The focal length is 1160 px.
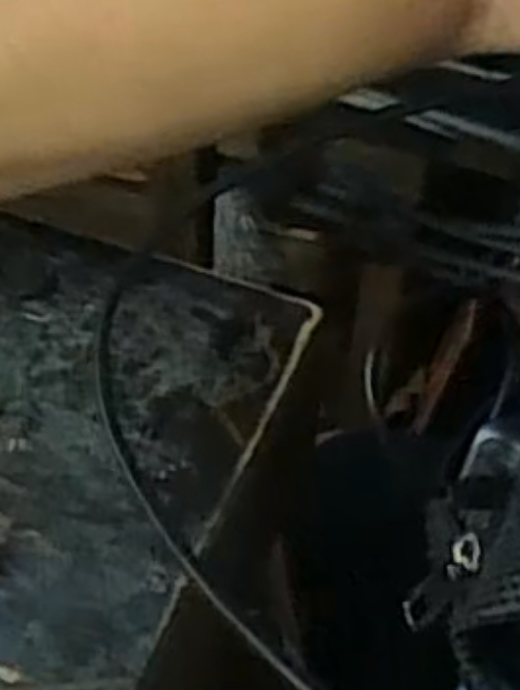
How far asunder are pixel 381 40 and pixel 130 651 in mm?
185

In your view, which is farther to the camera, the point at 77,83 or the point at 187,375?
the point at 187,375

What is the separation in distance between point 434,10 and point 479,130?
0.305m

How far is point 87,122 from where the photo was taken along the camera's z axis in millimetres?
341

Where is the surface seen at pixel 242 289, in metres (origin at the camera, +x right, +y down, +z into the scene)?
(-0.006, -0.019, 0.397)

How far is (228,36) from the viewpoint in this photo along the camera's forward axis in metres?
0.332

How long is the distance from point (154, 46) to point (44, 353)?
0.352 feet

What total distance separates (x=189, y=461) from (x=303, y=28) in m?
0.130

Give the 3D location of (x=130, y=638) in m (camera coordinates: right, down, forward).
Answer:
(-0.036, 0.081, 0.312)

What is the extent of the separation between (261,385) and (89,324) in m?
0.065

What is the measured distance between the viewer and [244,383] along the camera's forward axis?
37.0 cm

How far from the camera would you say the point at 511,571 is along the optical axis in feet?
1.125

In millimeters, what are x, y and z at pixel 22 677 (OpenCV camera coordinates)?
(-65, 91, 306)

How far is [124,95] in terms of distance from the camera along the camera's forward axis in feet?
1.108

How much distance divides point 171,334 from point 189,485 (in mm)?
59

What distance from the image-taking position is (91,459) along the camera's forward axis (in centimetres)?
34.9

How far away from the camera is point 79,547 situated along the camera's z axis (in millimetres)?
331

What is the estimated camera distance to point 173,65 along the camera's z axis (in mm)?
335

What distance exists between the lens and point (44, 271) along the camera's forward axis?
403 mm
